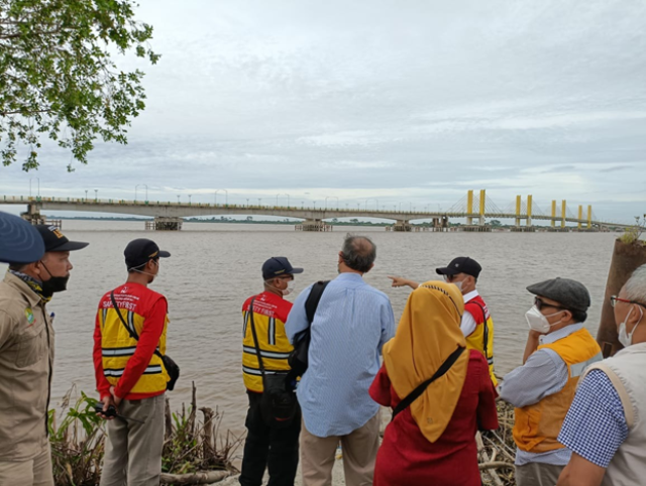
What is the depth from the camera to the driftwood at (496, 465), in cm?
413.3
